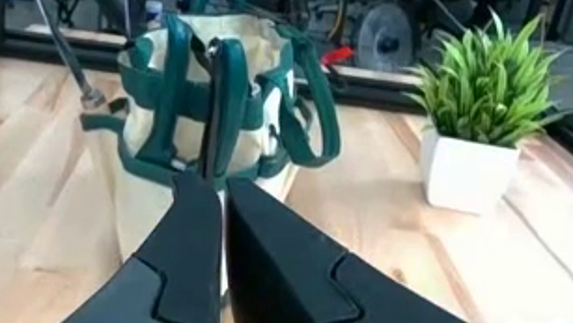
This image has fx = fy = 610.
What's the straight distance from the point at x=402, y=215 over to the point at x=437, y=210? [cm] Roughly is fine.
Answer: About 4 cm.
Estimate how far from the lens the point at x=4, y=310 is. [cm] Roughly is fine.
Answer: Estimated at 34 cm.
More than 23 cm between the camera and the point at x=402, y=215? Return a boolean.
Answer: True
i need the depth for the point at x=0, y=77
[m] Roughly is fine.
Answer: It's roughly 0.67 m from the lens.
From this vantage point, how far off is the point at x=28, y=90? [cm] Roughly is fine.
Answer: 65 cm.
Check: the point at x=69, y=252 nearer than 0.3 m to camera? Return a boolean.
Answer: False
